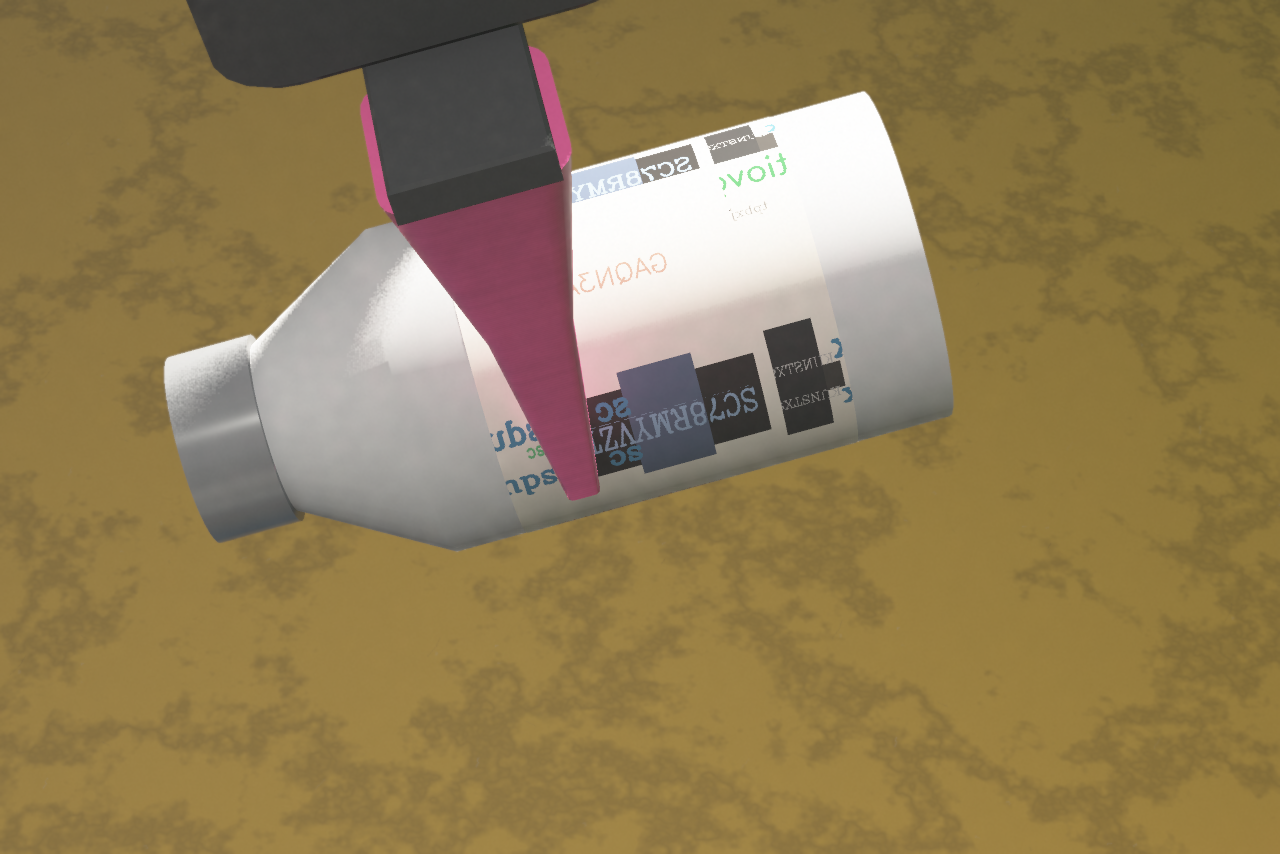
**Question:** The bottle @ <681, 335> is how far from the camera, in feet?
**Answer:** Approx. 1.2ft

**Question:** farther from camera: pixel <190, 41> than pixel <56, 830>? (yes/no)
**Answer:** Yes

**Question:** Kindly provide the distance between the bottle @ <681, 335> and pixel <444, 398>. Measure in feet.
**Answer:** Approx. 0.1ft

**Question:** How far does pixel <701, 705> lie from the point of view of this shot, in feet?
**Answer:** Approx. 6.0ft

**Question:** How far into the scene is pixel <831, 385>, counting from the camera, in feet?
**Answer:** Approx. 1.3ft

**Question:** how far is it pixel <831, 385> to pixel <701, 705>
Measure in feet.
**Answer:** Approx. 4.8ft

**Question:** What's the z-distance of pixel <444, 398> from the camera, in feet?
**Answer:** Approx. 1.2ft

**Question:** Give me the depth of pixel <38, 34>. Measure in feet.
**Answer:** Approx. 7.7ft

